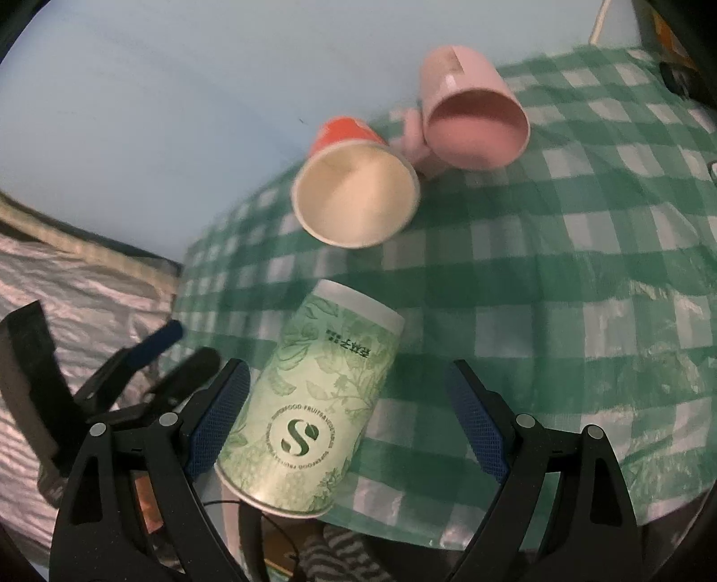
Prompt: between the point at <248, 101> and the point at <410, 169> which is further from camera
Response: the point at <248, 101>

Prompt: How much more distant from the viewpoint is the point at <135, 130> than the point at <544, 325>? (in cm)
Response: 13.0cm

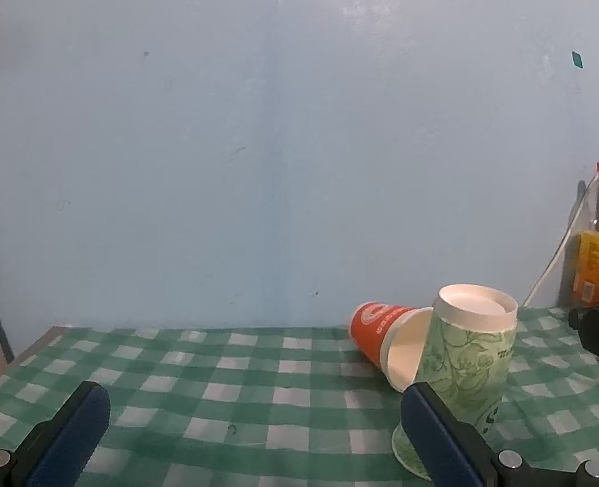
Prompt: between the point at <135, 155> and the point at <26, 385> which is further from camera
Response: the point at <135, 155>

